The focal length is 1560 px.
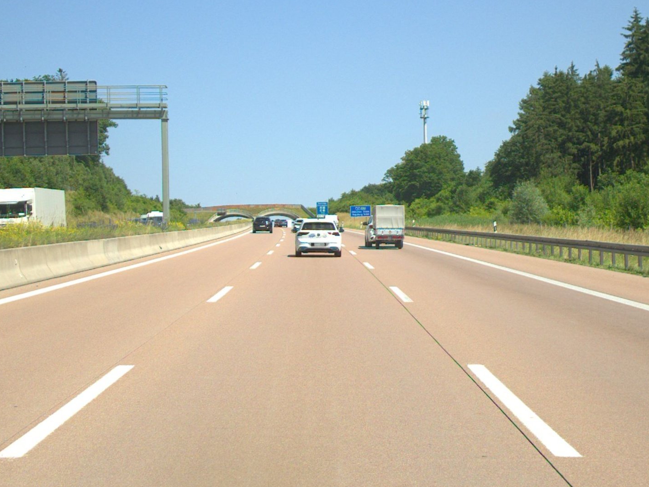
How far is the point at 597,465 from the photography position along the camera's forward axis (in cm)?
969

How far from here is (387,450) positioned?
10.2 meters

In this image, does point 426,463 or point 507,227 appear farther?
point 507,227

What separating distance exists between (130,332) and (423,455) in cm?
1079

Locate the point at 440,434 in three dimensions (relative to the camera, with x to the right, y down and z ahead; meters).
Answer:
(0.80, 1.31, 10.78)

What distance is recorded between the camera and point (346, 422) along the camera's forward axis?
37.9 feet

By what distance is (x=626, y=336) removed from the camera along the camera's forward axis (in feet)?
64.7

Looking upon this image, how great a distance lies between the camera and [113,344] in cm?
1842

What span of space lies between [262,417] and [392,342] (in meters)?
7.05

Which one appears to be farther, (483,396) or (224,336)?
(224,336)

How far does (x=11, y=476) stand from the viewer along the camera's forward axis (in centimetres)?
914

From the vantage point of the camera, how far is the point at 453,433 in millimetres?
11083

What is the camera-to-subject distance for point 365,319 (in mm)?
22718

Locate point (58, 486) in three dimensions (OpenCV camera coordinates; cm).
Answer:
(-150, 136, 884)

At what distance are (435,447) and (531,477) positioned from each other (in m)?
1.15

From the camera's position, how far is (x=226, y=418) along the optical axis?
1174 cm

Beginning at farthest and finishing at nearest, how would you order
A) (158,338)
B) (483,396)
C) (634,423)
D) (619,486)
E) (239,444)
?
1. (158,338)
2. (483,396)
3. (634,423)
4. (239,444)
5. (619,486)

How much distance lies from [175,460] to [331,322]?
12507mm

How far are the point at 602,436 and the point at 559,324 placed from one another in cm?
1114

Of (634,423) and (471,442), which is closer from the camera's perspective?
(471,442)

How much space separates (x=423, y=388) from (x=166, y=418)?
2905mm

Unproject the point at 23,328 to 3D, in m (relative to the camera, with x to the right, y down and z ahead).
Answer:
(-4.01, 1.12, 20.94)

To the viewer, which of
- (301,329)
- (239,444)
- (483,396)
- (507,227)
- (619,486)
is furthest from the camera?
(507,227)
